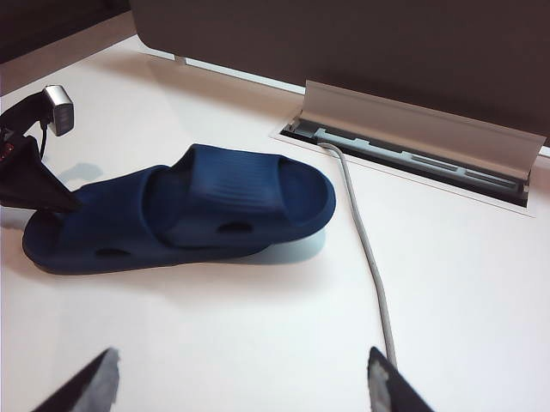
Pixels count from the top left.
the point at column 324, row 132 range from camera: 0.66 m
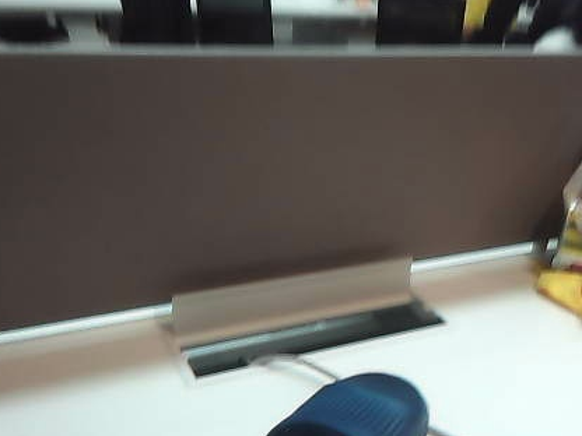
the point at column 543, row 264 range from camera: 1.08 m
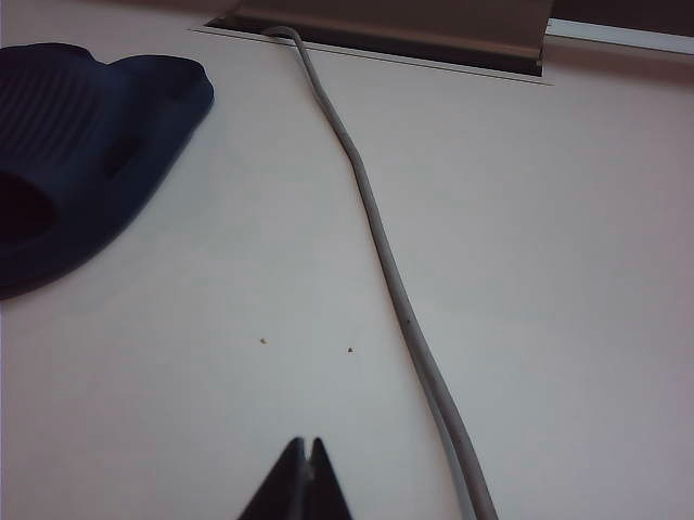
the point at column 508, row 437 range from camera: 0.20 m
